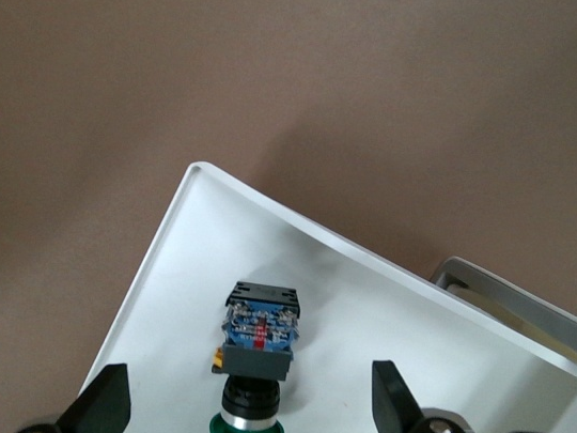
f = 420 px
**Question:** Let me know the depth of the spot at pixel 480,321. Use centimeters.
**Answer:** Around 16.2 cm.

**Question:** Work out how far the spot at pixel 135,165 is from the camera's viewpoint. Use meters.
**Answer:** Approximately 0.290 m.

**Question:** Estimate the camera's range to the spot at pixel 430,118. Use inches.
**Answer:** Roughly 11.4 in from the viewpoint.

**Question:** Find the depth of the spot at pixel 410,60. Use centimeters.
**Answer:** It's 28.3 cm away.

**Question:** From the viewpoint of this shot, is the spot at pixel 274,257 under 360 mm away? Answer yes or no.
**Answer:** Yes.

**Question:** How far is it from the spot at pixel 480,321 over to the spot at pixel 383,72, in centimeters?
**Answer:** I'd say 18.6 cm.

